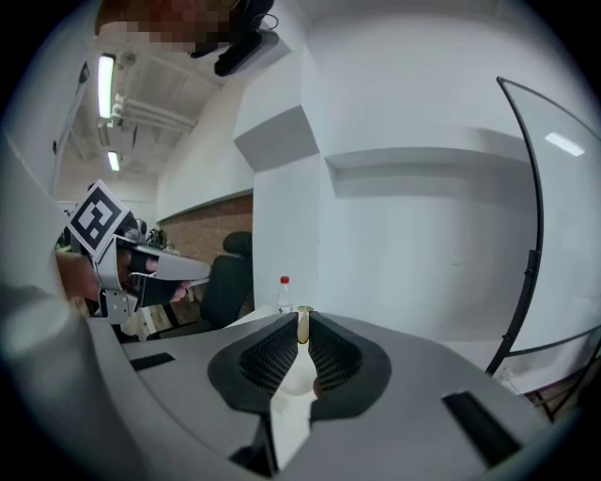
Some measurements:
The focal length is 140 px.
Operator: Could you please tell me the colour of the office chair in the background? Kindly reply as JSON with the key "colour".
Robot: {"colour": "black"}
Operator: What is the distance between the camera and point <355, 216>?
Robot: 61.8 cm
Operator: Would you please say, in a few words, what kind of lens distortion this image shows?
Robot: Wide-angle fisheye distortion
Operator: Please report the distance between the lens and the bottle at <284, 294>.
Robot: 47.4 cm
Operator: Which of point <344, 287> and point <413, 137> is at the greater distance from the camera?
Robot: Point <344, 287>
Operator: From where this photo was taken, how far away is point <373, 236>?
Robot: 58.2 cm
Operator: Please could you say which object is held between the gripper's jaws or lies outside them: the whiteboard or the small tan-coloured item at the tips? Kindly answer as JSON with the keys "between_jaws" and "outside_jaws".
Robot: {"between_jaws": "small tan-coloured item", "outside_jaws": "whiteboard"}
